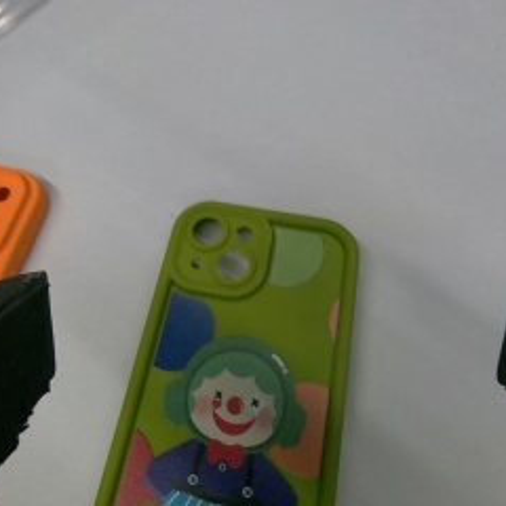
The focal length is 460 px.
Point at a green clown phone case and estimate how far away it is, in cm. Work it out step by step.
Location: (228, 435)
Edges: (140, 352), (346, 374)
Apparent size = sqrt((346 - 140)^2 + (374 - 352)^2) = 207 px
Physical size: about 7.4 cm
Distance from the camera = focal length * physical size / apparent size = 460 * 7.4 / 207 = 16.4 cm
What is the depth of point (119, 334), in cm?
18.3
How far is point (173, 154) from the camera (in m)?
0.22
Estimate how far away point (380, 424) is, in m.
0.16
